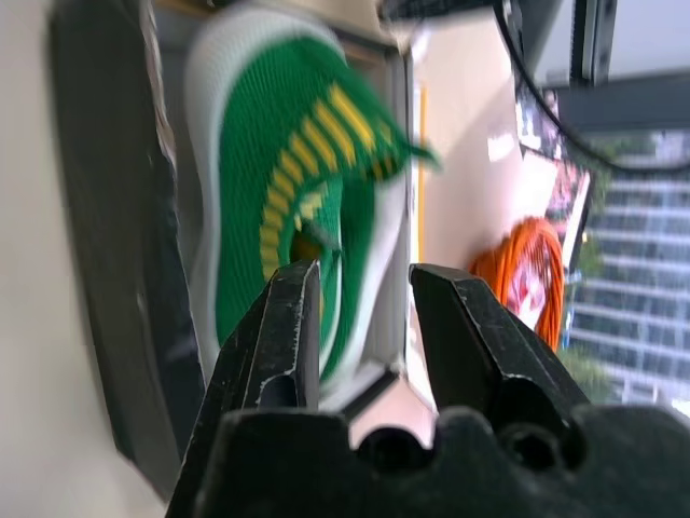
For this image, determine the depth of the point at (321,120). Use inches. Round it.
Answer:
Approx. 6 in
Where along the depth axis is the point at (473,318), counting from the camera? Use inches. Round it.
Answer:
Approx. 3 in
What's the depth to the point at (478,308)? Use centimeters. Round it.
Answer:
Approx. 8 cm
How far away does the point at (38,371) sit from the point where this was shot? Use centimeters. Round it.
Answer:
Approx. 14 cm
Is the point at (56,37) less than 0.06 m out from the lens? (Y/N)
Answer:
N
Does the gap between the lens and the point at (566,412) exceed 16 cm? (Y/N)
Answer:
N
